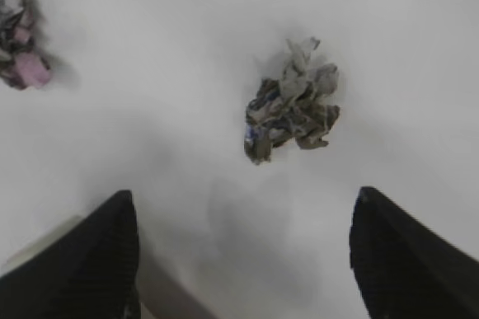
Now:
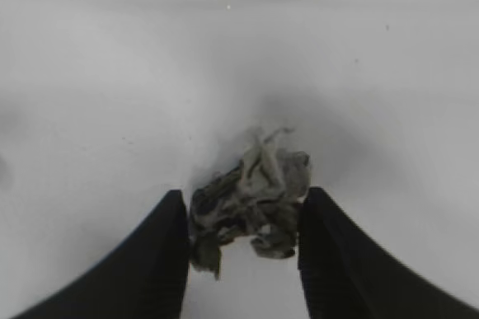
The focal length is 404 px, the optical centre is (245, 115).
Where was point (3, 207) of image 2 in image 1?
[72, 105]
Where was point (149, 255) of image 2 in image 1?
on the gripper
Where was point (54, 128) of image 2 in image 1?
[113, 44]
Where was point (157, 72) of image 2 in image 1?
[193, 3]
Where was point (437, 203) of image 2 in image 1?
[409, 113]
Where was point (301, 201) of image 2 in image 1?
on the gripper
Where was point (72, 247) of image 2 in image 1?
[123, 139]
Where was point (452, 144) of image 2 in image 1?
[421, 66]
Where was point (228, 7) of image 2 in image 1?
out of view
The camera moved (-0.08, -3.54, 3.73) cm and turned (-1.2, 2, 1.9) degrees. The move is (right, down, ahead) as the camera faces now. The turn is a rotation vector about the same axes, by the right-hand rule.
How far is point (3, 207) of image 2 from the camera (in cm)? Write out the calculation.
Same point in image 1: (72, 105)
Lens distortion: small
Without the rotation = (72, 105) rotated by (1.2, -2, -1.9) degrees = (55, 102)
Parallax in y = 102 - 207 = -105 px
Pixels from centre = 102 - 115 = -13 px
Depth = (focal length * move down - pixels from centre * move ahead) / parallax = (404 * (-3.54) - (-13) * 3.73) / (-105) = (-1430.16 - (-48.49)) / (-105) = -1381.67 / (-105) = 13.2 cm
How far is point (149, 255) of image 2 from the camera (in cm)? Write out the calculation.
Same point in image 1: it moves with the camera, so can't triangulate
Estimated depth ~ 8.2 cm
